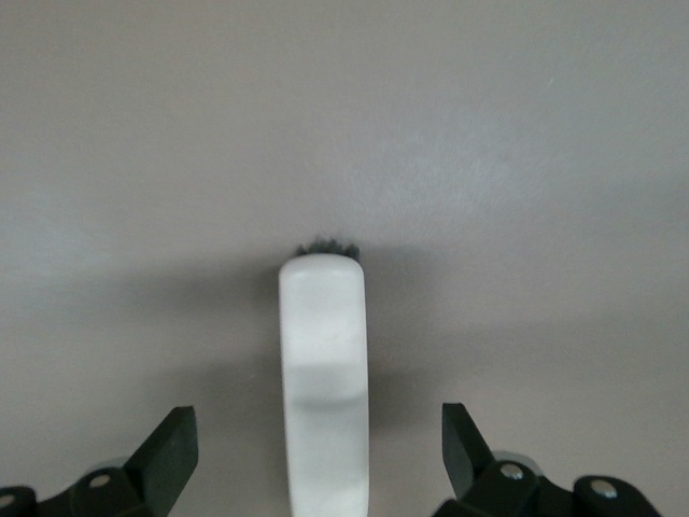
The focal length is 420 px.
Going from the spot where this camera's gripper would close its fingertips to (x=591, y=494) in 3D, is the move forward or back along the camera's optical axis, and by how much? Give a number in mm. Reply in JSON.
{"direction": "back", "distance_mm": 70}

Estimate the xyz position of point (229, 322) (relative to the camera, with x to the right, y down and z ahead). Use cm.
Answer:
(-6.5, 3.5, 23.2)

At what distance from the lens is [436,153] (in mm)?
221

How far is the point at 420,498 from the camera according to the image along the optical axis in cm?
23.6

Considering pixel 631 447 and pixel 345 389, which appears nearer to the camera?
pixel 345 389

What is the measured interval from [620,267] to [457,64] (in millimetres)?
140

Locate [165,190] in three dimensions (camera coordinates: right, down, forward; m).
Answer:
(-0.100, -0.038, 0.227)

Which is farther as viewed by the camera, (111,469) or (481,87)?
(481,87)

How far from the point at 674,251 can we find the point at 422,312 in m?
0.14

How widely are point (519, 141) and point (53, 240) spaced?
0.26 metres

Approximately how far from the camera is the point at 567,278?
0.22 metres

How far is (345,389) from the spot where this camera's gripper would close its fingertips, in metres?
0.02

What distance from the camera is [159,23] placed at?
219 millimetres

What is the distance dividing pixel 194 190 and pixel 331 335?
11.6cm

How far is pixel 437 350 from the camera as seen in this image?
0.752 feet

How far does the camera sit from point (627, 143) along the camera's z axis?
8.55 inches

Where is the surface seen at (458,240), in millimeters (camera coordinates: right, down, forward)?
(60, -10, 224)

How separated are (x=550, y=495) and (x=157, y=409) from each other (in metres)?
0.21

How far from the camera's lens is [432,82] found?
21.8 cm

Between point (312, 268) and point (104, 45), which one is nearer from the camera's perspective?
point (312, 268)

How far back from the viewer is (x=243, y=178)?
225mm

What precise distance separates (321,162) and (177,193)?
81mm

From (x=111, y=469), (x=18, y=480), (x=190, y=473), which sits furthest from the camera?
(x=18, y=480)

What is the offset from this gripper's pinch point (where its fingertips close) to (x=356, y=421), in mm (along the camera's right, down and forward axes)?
(15, 9, 14)

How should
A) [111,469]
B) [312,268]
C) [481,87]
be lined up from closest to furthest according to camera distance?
1. [111,469]
2. [312,268]
3. [481,87]

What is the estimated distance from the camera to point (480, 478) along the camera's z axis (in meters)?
0.10

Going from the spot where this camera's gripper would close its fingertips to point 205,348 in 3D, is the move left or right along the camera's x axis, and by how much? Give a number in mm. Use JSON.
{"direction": "left", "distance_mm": 69}
